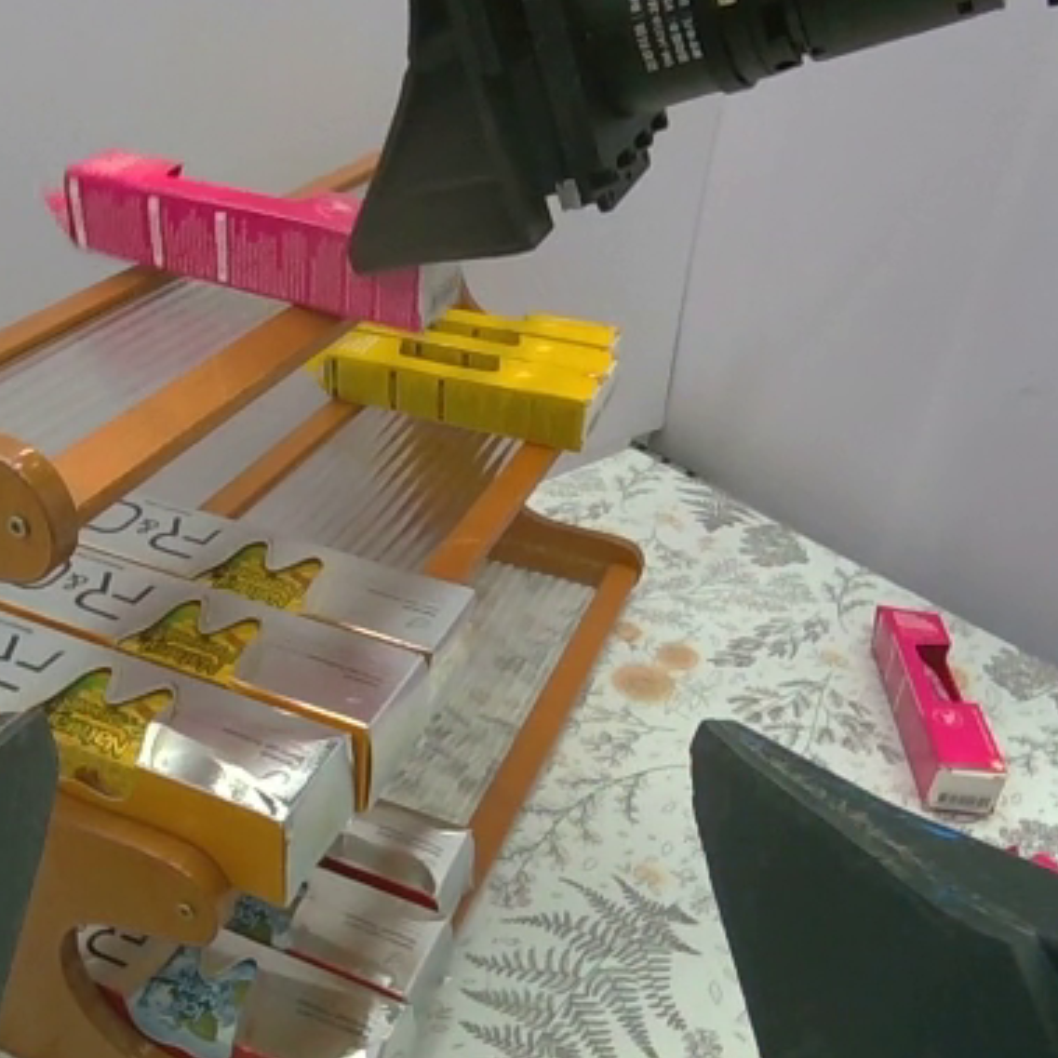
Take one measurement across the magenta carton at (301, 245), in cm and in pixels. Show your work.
Physical size ≈ 15.8 cm
Endpoints: (65, 186), (461, 285)
Apparent size = √((461 - 65)² + (285 - 186)²) = 408 px
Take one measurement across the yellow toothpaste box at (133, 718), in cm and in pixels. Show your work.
Physical size ≈ 5.1 cm
Endpoints: (100, 803), (155, 665)
Apparent size = √((155 - 100)² + (803 - 665)²) = 149 px
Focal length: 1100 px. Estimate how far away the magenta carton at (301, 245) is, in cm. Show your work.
Distance from the camera = focal length · physical size / apparent size = 1100 · 15.8 / 408 = 42.6 cm
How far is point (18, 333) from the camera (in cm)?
39.4
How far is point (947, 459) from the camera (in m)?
0.793
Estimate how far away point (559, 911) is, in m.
0.552
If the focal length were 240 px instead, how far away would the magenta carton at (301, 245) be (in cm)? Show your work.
Distance from the camera = focal length · physical size / apparent size = 240 · 15.8 / 408 = 9.3 cm
